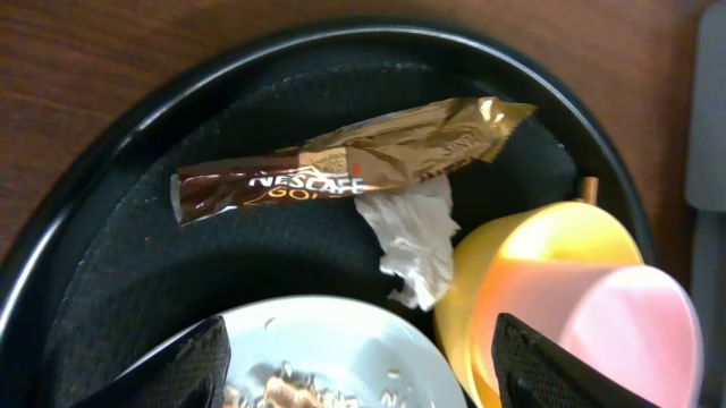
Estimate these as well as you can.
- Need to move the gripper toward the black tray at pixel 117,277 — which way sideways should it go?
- left
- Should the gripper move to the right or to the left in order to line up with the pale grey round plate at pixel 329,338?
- left
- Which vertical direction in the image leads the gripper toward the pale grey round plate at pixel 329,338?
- down
